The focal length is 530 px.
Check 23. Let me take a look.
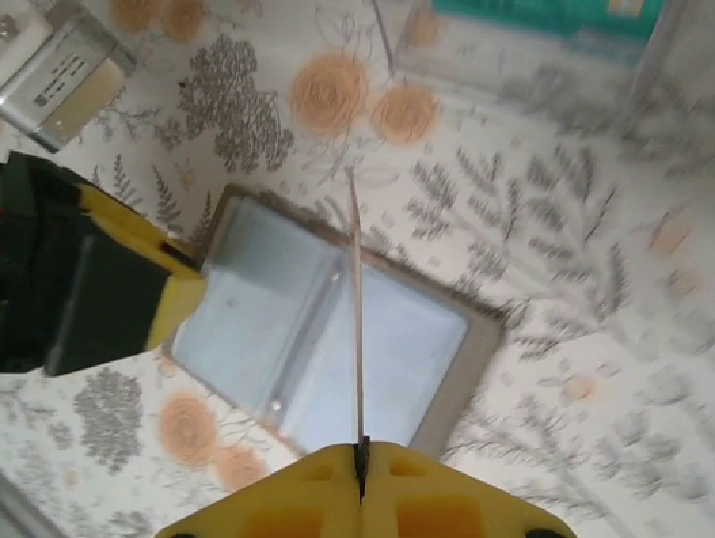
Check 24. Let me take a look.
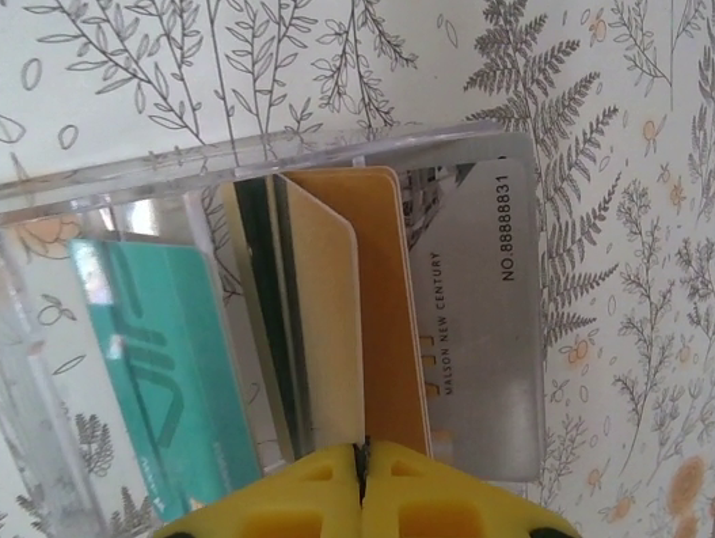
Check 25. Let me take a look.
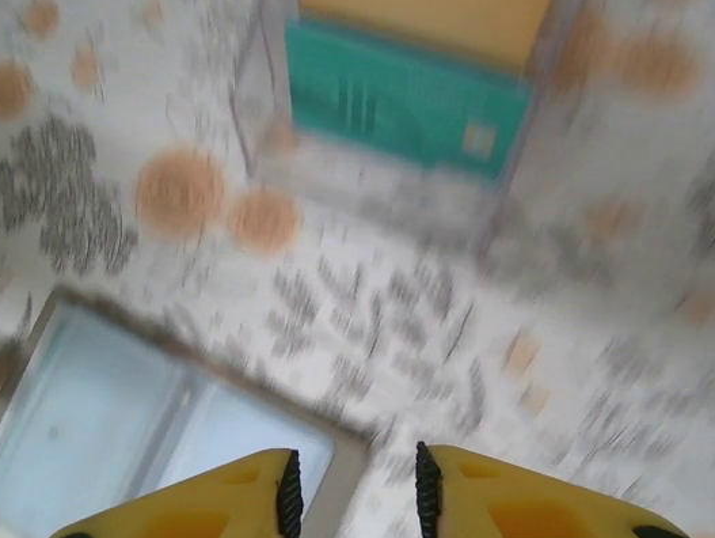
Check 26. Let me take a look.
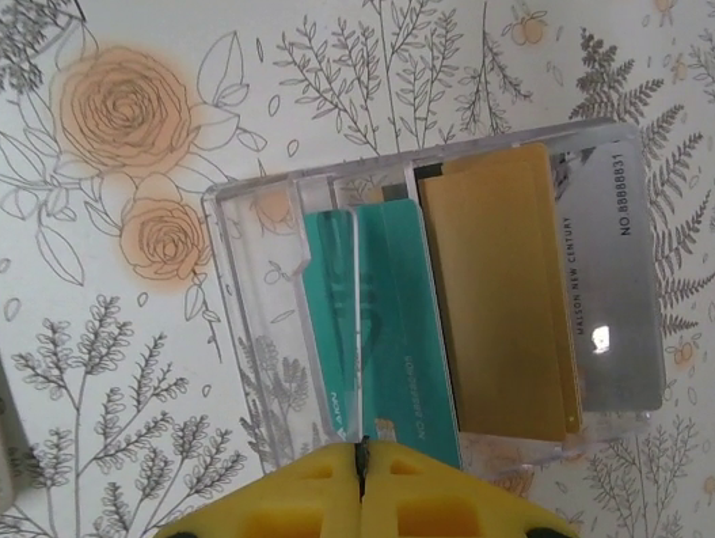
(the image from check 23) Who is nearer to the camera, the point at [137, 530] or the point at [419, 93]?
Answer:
the point at [419, 93]
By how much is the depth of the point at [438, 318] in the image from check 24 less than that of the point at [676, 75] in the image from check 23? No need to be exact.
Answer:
70 millimetres
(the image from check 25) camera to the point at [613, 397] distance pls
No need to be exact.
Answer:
~205 millimetres
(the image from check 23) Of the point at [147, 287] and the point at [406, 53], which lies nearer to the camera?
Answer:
the point at [147, 287]
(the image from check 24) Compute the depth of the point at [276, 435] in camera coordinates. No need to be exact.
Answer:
~117 millimetres
